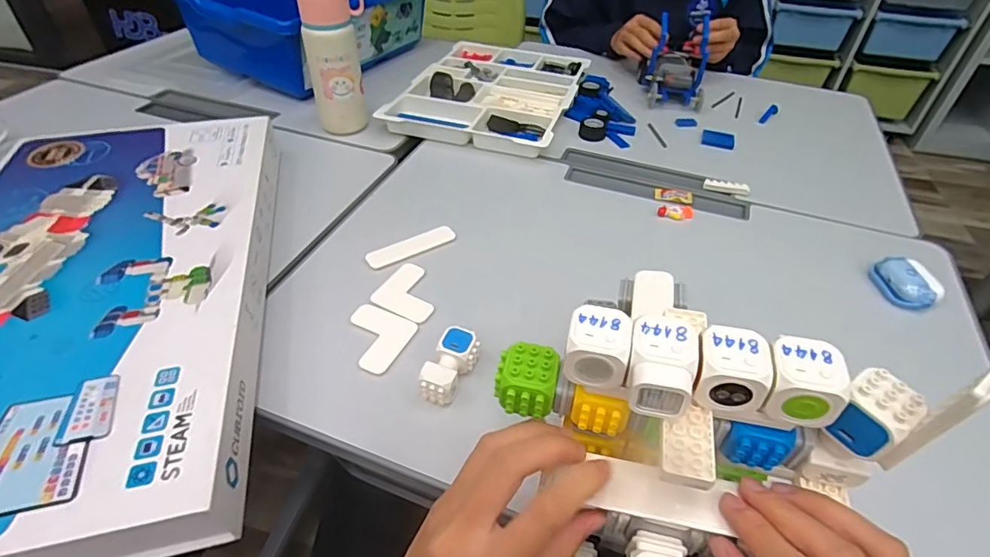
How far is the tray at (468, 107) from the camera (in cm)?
88.4
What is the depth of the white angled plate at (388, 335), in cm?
49.2
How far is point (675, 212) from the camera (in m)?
0.644
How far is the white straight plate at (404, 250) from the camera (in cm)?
58.8
